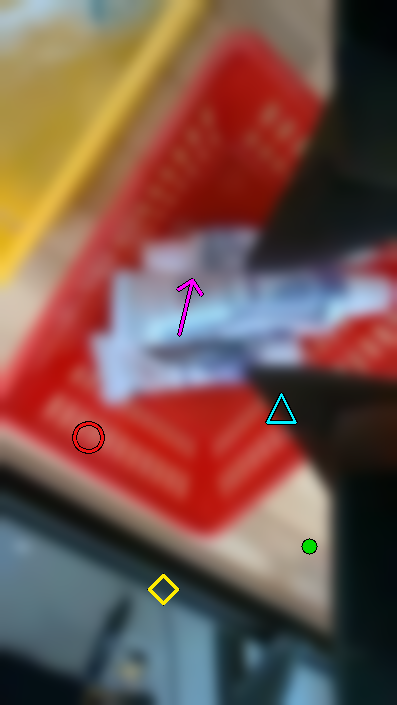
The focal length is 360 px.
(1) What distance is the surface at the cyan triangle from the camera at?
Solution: 80 mm
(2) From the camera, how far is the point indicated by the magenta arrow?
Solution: 132 mm
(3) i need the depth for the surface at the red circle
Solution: 156 mm
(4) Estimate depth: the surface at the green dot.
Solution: 238 mm
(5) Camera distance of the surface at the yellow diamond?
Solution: 234 mm
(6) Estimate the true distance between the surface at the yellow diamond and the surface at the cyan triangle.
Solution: 216 mm
